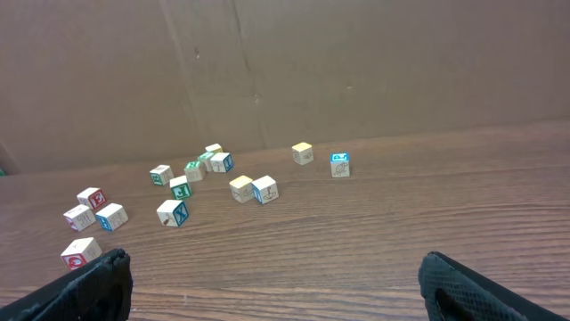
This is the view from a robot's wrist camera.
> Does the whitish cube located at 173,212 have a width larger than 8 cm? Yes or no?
no
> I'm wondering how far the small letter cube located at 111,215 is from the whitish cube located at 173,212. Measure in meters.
Best guess: 0.112 m.
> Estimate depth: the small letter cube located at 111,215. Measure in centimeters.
The camera is 45.8 cm from the small letter cube located at 111,215.
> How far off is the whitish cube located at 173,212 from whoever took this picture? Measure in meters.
It's roughly 0.432 m from the lens.
